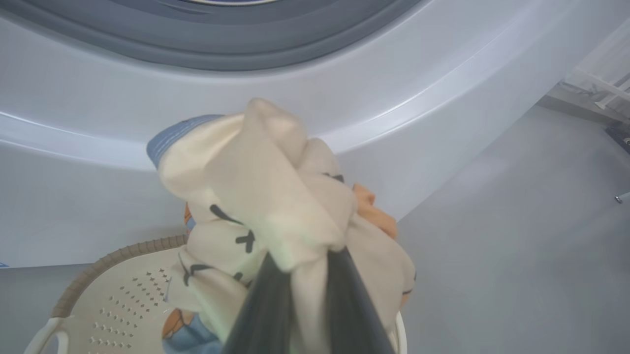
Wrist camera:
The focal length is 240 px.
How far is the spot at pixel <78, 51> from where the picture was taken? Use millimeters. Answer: Around 120 mm
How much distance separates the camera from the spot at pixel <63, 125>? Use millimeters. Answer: Around 144 mm
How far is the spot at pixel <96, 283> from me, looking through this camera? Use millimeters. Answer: Around 201 mm
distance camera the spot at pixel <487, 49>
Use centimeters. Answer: Around 16.6 cm
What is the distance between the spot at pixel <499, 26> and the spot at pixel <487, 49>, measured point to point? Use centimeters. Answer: Around 1.6 cm
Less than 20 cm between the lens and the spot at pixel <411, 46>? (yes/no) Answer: Yes
